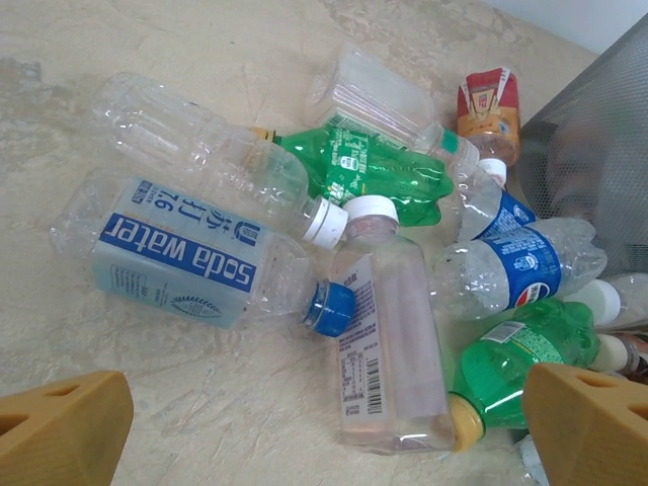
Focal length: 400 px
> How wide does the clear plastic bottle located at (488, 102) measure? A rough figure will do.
Around 6 cm, I'd say.
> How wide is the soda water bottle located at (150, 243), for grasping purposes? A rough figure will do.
Best guess: 6 cm.
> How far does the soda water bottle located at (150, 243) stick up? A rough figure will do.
It's 6 cm tall.
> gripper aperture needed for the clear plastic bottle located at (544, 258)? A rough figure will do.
Somewhere near 5 cm.
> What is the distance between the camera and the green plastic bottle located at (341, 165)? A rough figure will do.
I'd say 29 cm.
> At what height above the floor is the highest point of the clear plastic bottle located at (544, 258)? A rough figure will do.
It reaches 9 cm.
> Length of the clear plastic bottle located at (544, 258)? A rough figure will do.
I'd put the clear plastic bottle located at (544, 258) at 12 cm.
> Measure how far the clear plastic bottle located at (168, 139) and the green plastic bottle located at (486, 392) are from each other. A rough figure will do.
24 cm
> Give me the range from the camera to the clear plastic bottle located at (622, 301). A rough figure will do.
That's 33 cm.
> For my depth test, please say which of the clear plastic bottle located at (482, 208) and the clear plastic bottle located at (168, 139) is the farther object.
I think the clear plastic bottle located at (482, 208).
